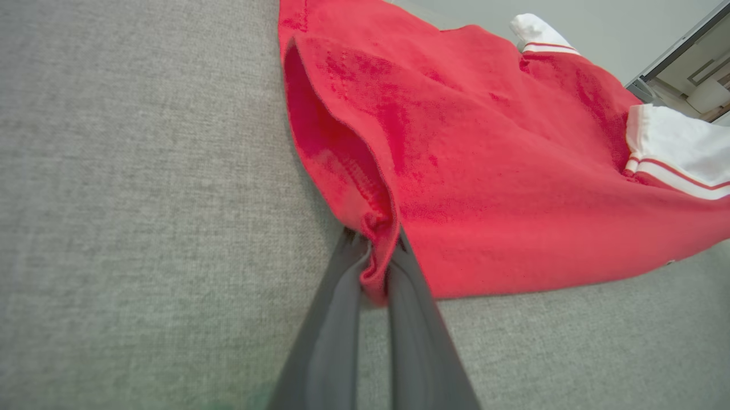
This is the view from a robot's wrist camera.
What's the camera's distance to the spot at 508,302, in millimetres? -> Roughly 123 millimeters
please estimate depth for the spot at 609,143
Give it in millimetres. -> Roughly 241 millimeters
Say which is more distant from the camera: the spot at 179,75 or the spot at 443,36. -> The spot at 443,36
